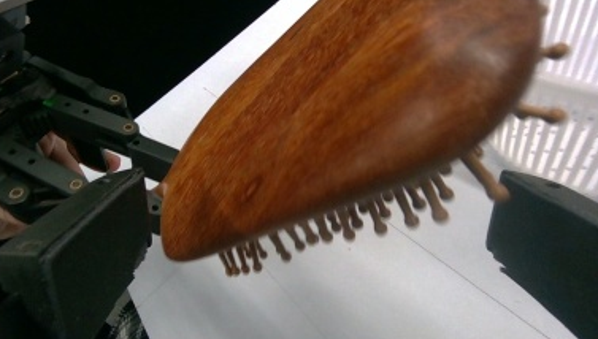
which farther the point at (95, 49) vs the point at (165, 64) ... point at (165, 64)
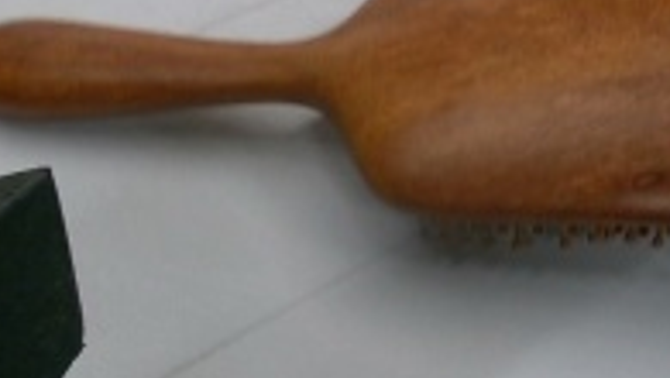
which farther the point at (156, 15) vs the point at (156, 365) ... point at (156, 15)
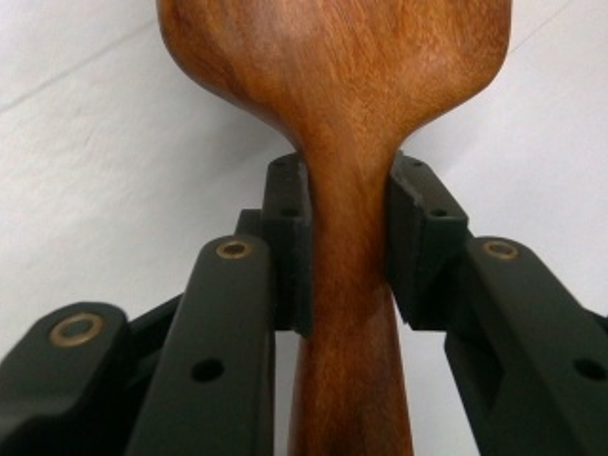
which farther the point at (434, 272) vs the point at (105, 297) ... point at (105, 297)
